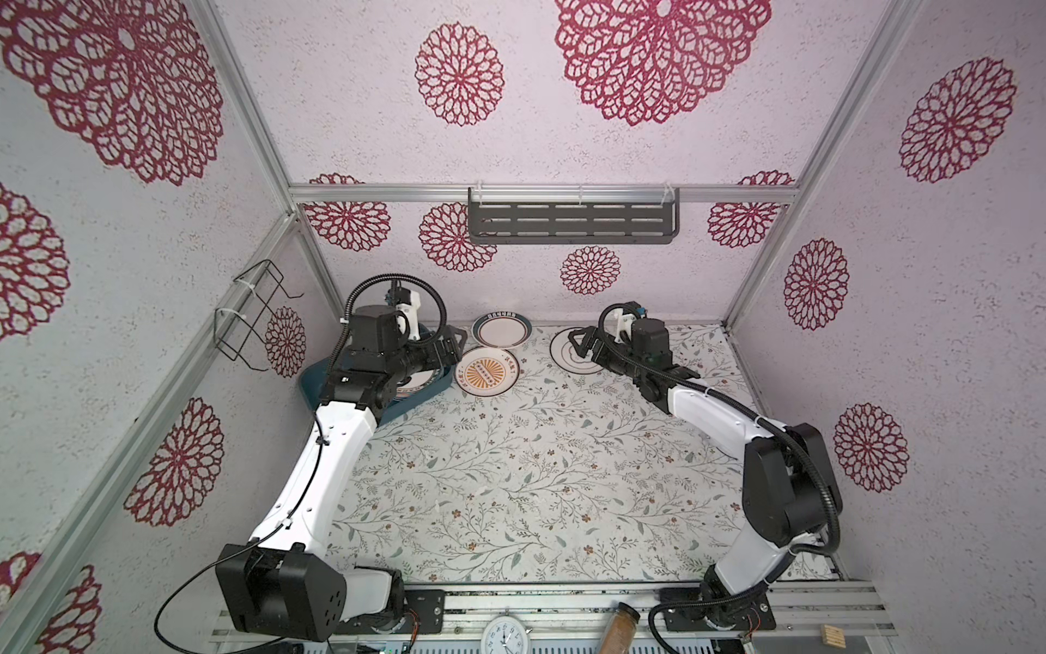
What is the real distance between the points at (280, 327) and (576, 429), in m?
0.751
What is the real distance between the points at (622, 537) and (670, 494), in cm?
15.0
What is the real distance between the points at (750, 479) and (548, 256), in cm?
78.6
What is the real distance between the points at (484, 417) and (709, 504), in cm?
55.7
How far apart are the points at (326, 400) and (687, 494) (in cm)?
77.4
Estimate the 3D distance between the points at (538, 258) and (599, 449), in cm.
53.8
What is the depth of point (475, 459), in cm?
96.0
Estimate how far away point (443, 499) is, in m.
0.894
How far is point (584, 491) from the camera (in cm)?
91.0
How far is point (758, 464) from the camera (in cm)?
48.4
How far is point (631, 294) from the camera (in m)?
1.224
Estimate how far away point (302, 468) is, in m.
0.458
